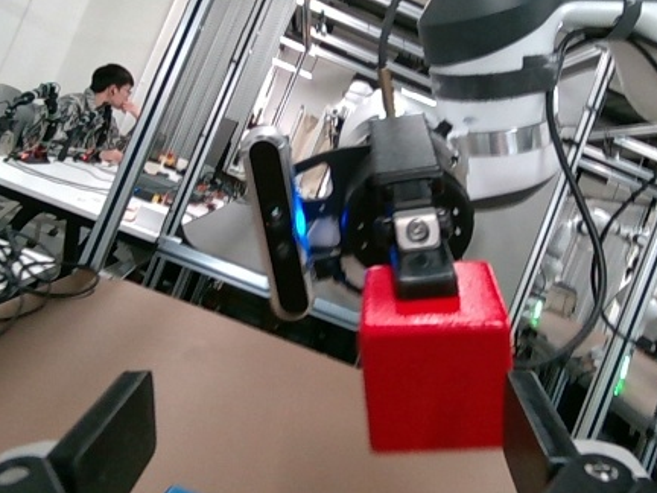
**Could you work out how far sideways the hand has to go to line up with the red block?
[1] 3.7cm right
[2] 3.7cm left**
[1] 3.7cm right

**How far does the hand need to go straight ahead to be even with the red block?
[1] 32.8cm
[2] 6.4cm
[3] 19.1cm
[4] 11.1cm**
[2] 6.4cm

